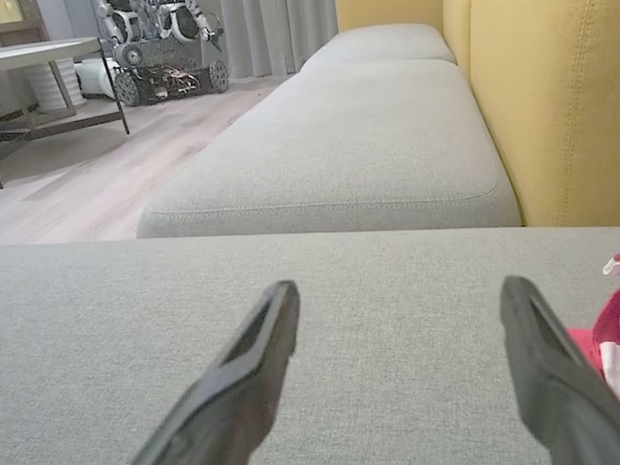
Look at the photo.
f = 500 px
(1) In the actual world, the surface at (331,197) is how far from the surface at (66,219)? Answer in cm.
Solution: 130 cm
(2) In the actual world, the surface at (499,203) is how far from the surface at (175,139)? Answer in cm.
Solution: 207 cm
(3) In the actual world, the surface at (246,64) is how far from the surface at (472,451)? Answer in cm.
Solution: 398 cm
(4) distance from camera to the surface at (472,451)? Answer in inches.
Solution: 10 in
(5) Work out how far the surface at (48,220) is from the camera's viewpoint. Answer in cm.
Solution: 175 cm
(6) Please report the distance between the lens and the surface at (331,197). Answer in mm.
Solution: 697 mm
